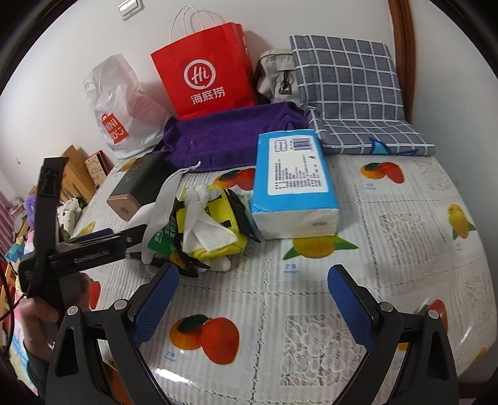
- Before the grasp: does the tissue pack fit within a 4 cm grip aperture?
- nope
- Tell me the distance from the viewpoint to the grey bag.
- It's 40.0 cm away.
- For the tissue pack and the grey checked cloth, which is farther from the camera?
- Farther: the grey checked cloth
